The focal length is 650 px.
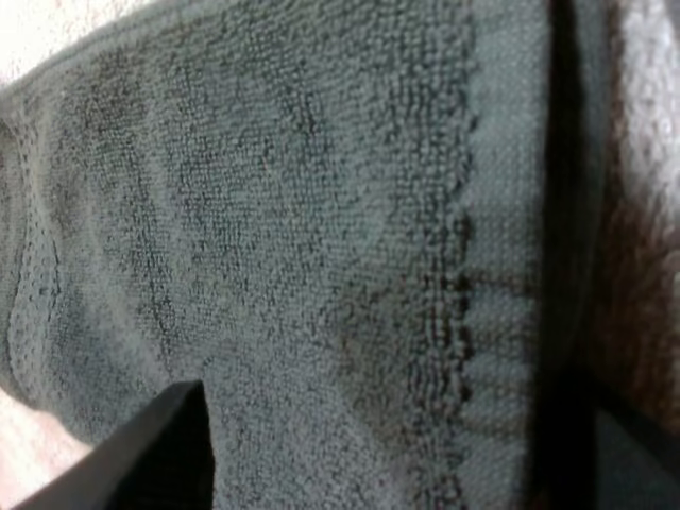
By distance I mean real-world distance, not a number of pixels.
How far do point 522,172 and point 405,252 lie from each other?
2.6cm

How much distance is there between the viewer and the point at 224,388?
0.584 feet

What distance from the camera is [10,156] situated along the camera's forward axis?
0.26 m

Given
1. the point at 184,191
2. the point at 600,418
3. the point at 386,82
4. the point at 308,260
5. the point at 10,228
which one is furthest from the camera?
the point at 10,228

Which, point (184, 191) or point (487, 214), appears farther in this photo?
point (184, 191)

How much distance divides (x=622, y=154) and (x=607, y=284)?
0.02 metres

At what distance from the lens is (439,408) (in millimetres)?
117

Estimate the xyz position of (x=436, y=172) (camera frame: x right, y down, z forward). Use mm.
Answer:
(15, -15, 108)

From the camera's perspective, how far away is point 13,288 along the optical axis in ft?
0.91

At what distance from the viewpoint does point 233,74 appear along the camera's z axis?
5.73 inches

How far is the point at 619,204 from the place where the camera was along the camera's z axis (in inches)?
3.84

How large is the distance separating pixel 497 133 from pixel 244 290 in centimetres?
8.2

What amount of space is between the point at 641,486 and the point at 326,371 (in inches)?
2.86

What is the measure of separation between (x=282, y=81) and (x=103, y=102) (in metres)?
0.08

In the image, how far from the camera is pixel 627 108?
9.4cm

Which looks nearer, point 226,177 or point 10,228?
point 226,177

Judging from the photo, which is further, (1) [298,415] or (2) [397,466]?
(1) [298,415]

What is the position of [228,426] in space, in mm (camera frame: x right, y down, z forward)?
(-33, 45, 181)

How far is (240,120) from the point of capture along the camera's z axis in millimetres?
148

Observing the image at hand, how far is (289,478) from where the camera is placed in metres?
0.16

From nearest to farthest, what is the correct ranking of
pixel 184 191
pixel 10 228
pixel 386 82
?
pixel 386 82 < pixel 184 191 < pixel 10 228

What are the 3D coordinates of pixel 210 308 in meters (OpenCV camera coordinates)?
(-0.037, 0.012, 0.175)
